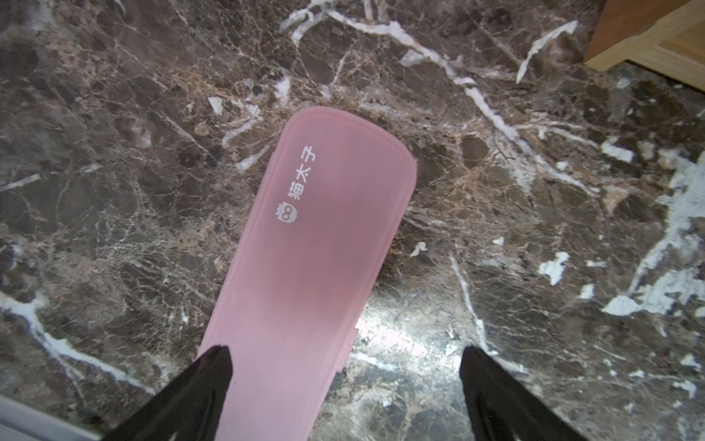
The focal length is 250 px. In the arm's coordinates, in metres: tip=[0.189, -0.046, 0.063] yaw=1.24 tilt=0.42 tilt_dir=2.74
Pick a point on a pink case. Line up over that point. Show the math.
Pink case: at (316, 268)
Spot straight below the gripper: (342, 317)
Offset right in the picture ≈ -0.013 m
Offset up in the picture ≈ 0.025 m
Picture right, in the arm's axes = (cos(yaw), sin(yaw)) = (cos(1.24), sin(1.24)) = (0.325, 0.946)
Picture up, in the arm's axes = (-sin(yaw), cos(yaw)) = (-0.946, 0.325)
Move = offset right × picture right + offset up × picture up = -0.013 × (0.325, 0.946) + 0.025 × (-0.946, 0.325) = (-0.028, -0.004) m
Goal = tip + move = (0.189, -0.046) + (-0.028, -0.004) = (0.161, -0.050) m
Distance to move = √((-0.028)² + (-0.004)²) = 0.028 m
Already lined up (within 0.02 m)? 0.028 ≥ 0.02, so no
